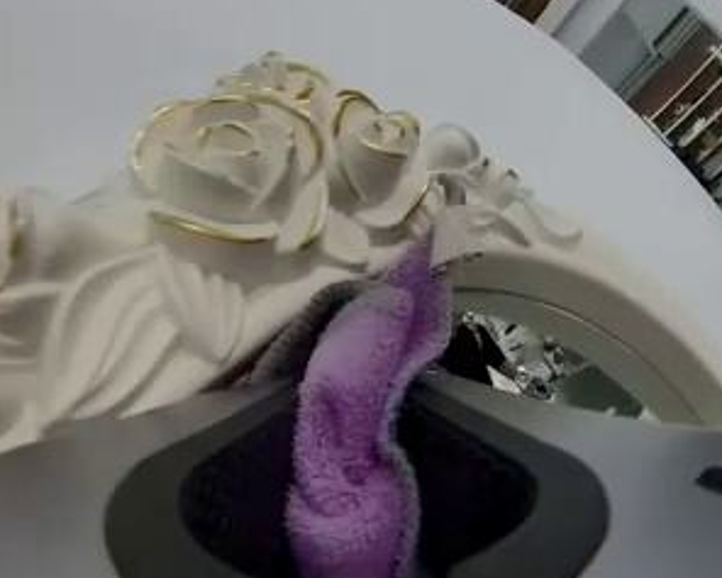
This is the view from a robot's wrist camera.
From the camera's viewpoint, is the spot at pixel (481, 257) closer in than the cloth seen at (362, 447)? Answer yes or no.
no
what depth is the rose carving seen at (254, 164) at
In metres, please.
0.087 metres or so.
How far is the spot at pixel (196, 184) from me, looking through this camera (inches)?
Estimated at 3.1 inches.
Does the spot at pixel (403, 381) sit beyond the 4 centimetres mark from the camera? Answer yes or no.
yes
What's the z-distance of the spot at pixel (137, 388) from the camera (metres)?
Somewhere near 0.070 metres.
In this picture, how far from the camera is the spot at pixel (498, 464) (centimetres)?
Estimated at 7.4 centimetres.
